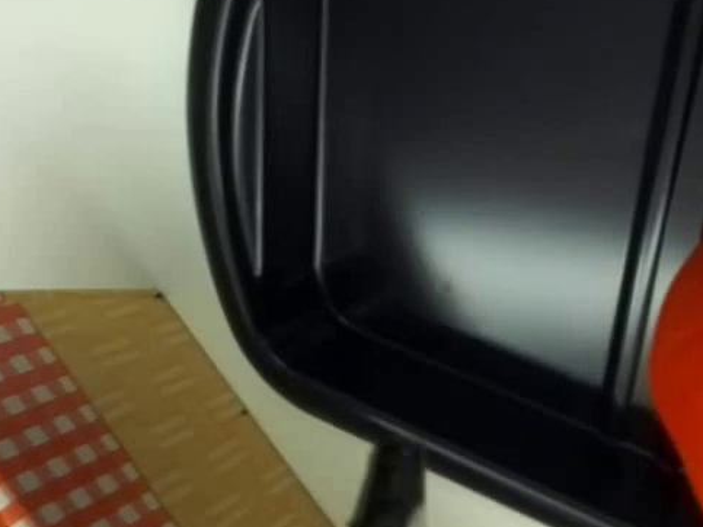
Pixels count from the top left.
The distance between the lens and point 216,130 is 11.9 in.
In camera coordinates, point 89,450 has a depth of 12.6 in.
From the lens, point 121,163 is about 15.1 in away.
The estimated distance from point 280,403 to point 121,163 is 3.9 in.
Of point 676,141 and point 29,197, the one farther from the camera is point 29,197.
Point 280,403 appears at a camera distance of 14.6 in.
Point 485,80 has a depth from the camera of 10.8 in.
